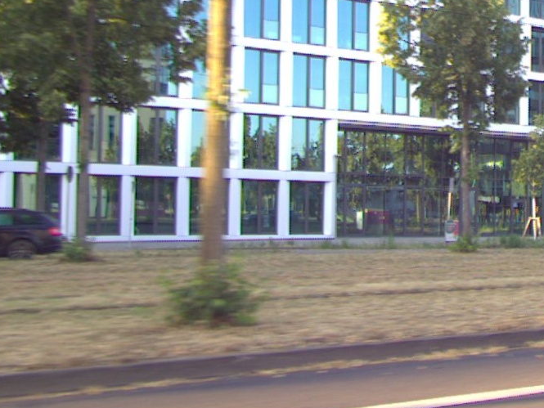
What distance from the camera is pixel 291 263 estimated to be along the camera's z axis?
680 inches

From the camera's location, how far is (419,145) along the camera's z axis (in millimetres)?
63281

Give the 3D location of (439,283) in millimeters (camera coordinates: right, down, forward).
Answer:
(2675, 1224, 12660)

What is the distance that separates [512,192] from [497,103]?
3155 centimetres

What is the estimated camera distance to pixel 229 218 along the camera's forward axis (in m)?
44.0

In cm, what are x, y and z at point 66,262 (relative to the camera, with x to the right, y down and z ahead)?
(-400, 112, 1751)

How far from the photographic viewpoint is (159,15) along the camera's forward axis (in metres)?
19.1

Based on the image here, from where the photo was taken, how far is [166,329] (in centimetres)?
757

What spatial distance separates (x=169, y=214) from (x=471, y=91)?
24.2 metres

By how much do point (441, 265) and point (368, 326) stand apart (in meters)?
8.93

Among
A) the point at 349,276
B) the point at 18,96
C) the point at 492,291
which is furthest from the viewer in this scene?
the point at 18,96

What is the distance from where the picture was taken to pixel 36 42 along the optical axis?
17.9 meters

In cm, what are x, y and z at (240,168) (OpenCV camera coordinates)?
(-148, -182, 4418)

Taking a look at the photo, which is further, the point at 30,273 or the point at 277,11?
the point at 277,11

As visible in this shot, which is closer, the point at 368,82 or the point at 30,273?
the point at 30,273

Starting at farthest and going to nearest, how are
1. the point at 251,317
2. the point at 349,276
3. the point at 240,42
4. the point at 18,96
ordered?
1. the point at 240,42
2. the point at 18,96
3. the point at 349,276
4. the point at 251,317

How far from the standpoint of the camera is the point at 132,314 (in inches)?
371

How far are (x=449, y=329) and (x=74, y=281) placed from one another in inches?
297

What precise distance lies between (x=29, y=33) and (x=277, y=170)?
2800cm

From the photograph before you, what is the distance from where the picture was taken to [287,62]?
1772 inches

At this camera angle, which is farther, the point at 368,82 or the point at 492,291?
the point at 368,82

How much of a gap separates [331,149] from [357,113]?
2597mm

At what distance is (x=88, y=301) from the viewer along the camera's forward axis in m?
11.2
